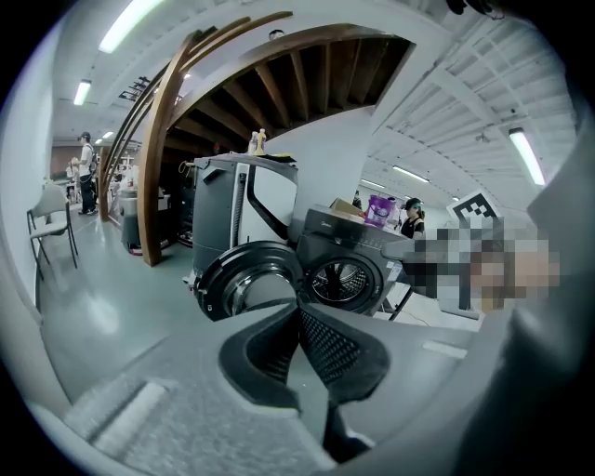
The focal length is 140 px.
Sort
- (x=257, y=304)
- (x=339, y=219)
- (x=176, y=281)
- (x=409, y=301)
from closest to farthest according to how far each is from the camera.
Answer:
(x=257, y=304) → (x=339, y=219) → (x=176, y=281) → (x=409, y=301)

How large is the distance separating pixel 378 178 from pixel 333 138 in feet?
13.01

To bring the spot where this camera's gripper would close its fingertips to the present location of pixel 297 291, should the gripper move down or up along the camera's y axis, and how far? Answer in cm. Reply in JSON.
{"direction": "down", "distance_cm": 24.4}

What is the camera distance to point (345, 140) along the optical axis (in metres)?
1.74

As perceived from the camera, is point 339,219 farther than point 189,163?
No

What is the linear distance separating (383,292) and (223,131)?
2.18 m

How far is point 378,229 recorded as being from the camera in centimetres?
62.4

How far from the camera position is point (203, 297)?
44.3 cm

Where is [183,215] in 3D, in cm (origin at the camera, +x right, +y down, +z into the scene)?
(-142.5, -27.9, 147.3)

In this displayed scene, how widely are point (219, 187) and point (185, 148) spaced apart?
112.2 cm

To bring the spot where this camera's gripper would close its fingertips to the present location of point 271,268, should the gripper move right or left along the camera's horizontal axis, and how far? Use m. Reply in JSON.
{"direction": "left", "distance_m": 0.116}

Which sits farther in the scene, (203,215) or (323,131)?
(323,131)

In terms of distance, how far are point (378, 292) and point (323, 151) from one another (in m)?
1.88

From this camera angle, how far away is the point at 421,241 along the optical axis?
6.41 inches

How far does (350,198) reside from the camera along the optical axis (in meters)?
2.11

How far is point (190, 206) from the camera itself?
1440 mm

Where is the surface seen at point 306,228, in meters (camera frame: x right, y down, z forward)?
(0.045, -0.046, 0.696)

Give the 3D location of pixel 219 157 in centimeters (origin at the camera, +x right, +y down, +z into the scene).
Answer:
(-46.4, -48.0, 71.5)

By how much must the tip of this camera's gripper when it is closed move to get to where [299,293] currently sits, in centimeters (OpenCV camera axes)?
(0.7, 27.1, 67.1)

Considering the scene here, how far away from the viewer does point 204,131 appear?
1118 mm

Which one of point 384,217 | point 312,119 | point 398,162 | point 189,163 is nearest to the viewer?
point 384,217

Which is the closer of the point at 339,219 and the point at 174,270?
the point at 339,219

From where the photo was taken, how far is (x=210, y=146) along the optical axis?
1.40 meters

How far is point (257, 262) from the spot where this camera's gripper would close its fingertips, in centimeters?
45.4

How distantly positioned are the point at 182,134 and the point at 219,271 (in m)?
1.60

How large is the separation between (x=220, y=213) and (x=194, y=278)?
62.8 centimetres

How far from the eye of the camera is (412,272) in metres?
0.18
